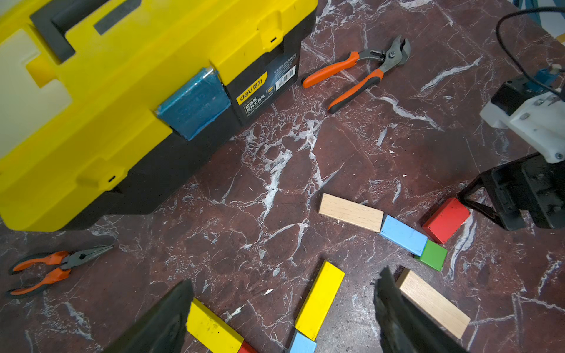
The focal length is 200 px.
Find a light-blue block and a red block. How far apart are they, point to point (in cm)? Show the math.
Light-blue block: pixel (397, 232), depth ≈ 28.2 cm
Red block: pixel (448, 218), depth ≈ 28.3 cm
Gap in the image plane ≈ 7.6 cm
Depth gap = 28.3 - 28.2 = 0.1 cm
Straight-line distance = √(gap in the image plane² + depth gap²) = √(7.6² + 0.1²) = 7.6 cm
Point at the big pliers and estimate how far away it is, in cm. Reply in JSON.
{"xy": [393, 58], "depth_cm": 34.1}
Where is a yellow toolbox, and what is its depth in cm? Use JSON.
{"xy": [134, 82], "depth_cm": 15.5}
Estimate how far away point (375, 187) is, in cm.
31.0
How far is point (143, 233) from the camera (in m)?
0.31
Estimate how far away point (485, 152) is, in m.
0.31
